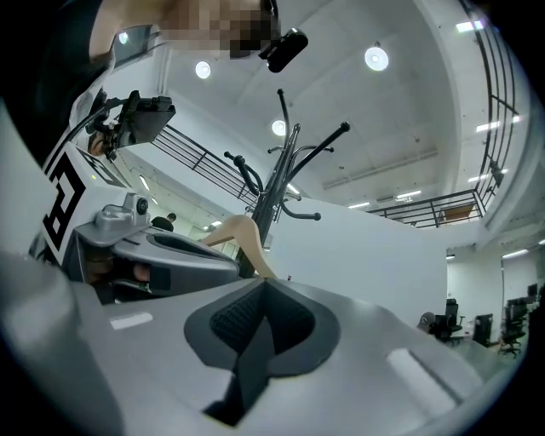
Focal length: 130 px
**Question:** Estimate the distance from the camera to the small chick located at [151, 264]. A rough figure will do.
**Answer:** not visible

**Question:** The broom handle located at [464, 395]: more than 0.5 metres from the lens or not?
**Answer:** broom handle not visible

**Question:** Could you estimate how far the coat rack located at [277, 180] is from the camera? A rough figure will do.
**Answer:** 0.3 metres

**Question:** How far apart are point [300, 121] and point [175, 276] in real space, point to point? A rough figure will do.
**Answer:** 5.0 metres

